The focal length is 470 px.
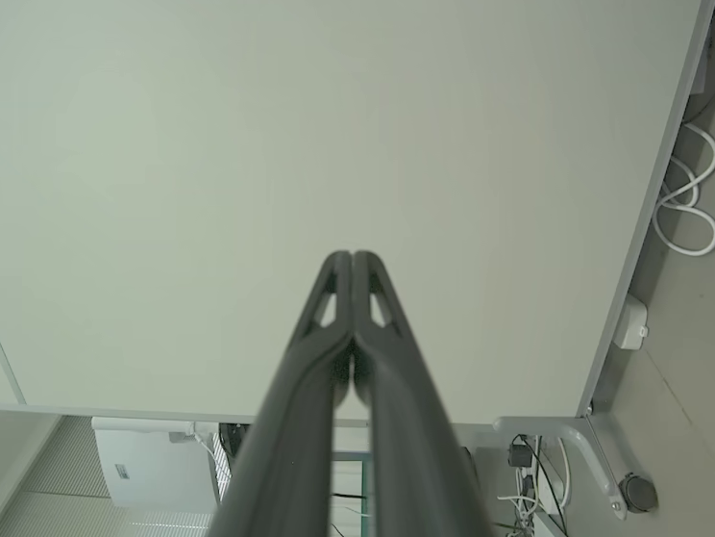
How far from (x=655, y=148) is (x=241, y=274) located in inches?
27.31

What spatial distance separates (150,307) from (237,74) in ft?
1.507

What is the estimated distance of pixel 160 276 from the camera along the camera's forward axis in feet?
2.714

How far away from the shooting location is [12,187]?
0.736 m

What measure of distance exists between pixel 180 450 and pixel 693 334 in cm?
119.3

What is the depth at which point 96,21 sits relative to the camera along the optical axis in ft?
1.992

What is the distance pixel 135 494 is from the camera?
53.91 inches

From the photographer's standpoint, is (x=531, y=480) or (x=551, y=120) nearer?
(x=551, y=120)

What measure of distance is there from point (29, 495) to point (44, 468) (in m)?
0.197

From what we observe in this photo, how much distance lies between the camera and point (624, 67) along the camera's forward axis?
24.76 inches

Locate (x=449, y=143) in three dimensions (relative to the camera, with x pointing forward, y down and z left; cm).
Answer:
(69.2, -18.8, -13.7)

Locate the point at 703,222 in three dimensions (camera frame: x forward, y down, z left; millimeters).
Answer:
(705, -70, -533)

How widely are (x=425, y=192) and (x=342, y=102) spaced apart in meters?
0.190

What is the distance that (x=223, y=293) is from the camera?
2.770ft

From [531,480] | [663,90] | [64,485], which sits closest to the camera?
[663,90]

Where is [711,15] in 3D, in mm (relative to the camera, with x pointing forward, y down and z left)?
(589, -338, -475)

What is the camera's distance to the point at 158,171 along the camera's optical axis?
2.370ft

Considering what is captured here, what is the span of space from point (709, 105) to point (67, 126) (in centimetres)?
97.3

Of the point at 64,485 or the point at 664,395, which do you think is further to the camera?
the point at 64,485

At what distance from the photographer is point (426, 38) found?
24.24 inches

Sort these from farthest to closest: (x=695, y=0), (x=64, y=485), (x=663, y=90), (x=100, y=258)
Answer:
(x=64, y=485), (x=100, y=258), (x=663, y=90), (x=695, y=0)

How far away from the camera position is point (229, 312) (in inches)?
34.08

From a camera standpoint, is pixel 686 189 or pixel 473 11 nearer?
pixel 473 11
